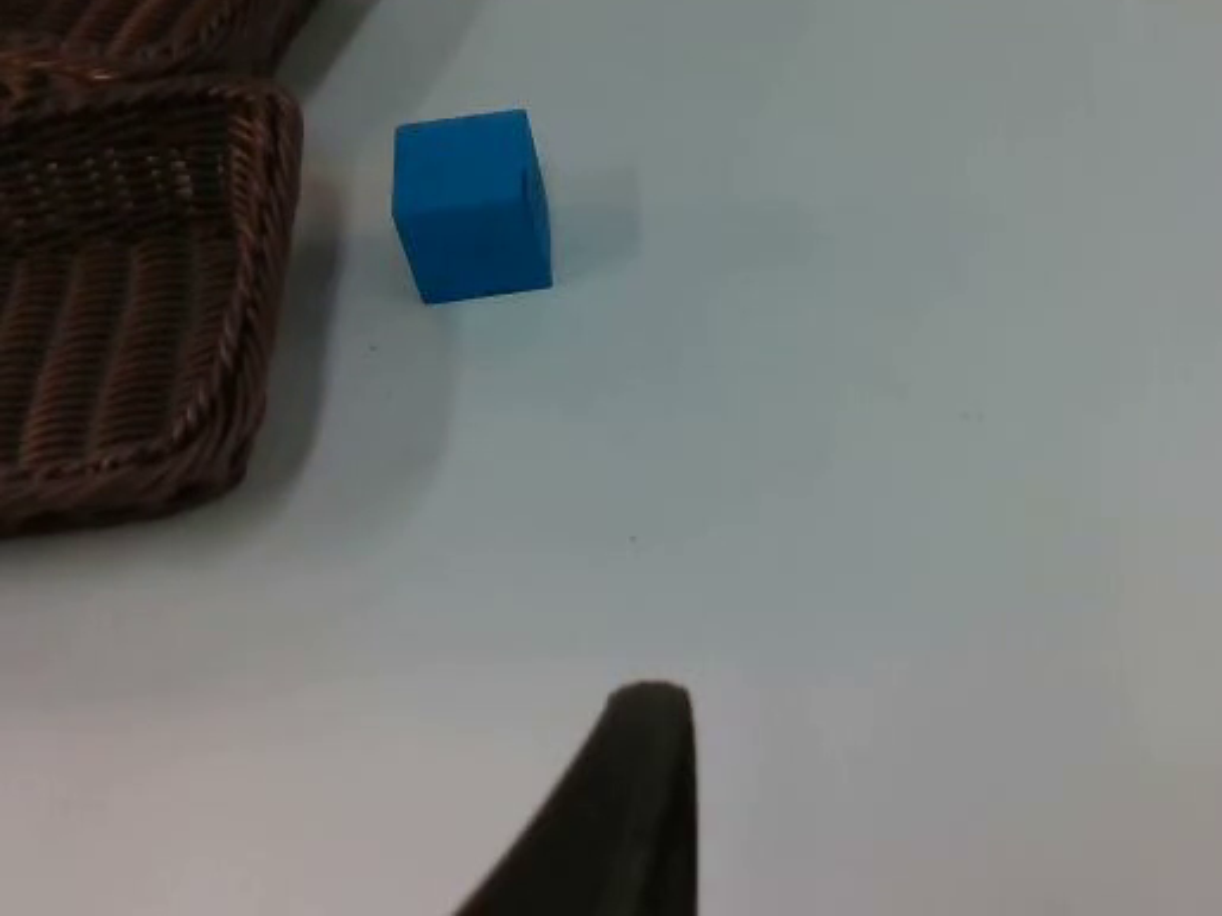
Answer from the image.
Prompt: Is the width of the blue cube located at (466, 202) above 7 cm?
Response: no

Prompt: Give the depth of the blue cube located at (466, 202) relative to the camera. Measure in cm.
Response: 52.0 cm

